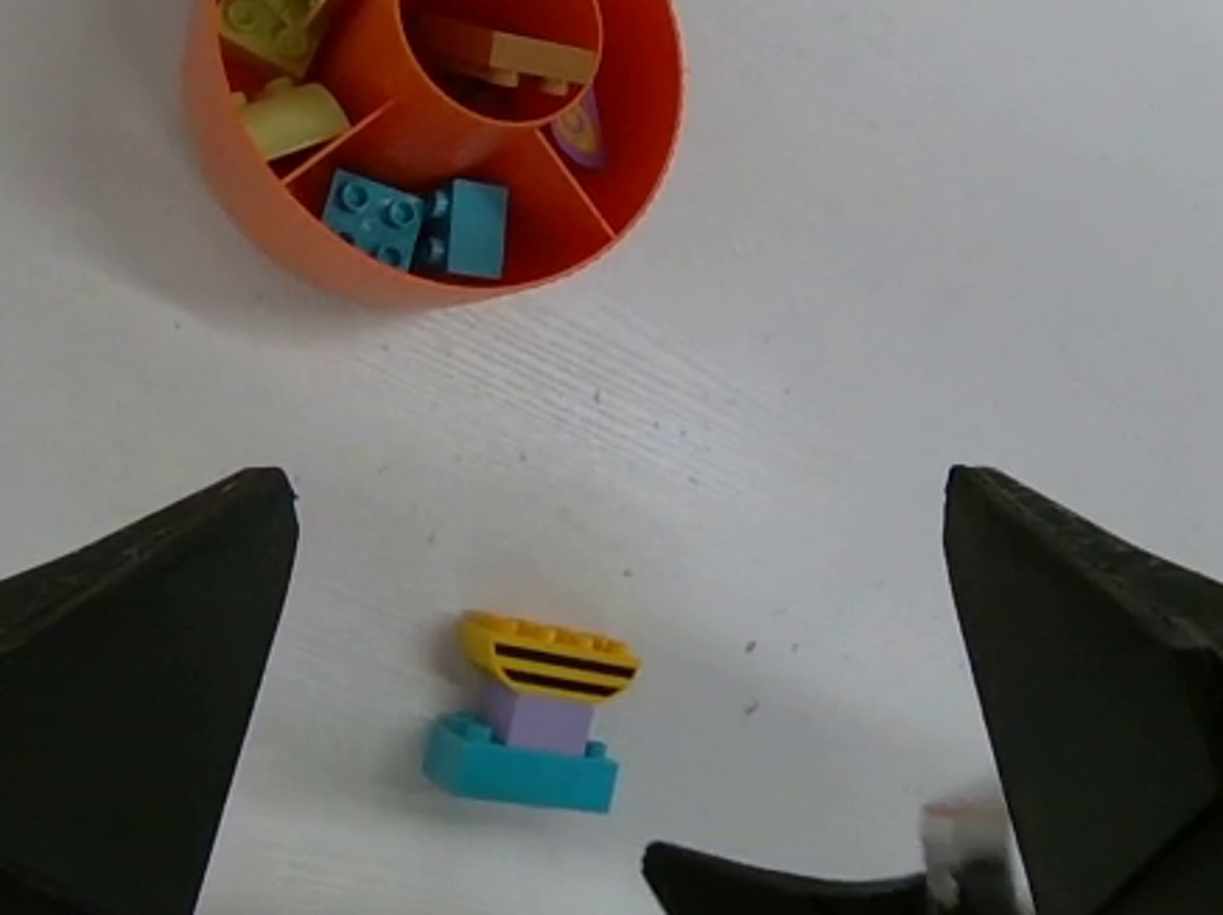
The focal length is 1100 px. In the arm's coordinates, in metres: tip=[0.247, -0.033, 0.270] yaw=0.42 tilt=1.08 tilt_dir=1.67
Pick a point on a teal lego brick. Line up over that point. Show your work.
Teal lego brick: pixel (468, 762)
Where the gripper would land: (253, 486)
Gap right in the picture ~ 0.069 m
Gap up in the picture ~ -0.096 m
Picture right, in the arm's axes = (cos(yaw), sin(yaw)) = (cos(0.42), sin(0.42)) = (0.913, 0.408)
Picture up, in the arm's axes = (-sin(yaw), cos(yaw)) = (-0.408, 0.913)
Move = gap right * picture right + gap up * picture up = 0.069 * (0.913, 0.408) + (-0.096) * (-0.408, 0.913) = (0.102, -0.059) m
Target = tip + move = (0.247, -0.033) + (0.102, -0.059) = (0.349, -0.092) m
Length of the move = sqrt(0.102**2 + (-0.059)**2) = 0.118 m
Lined up before moving (within 0.02 m)? 0.118 >= 0.02, so no
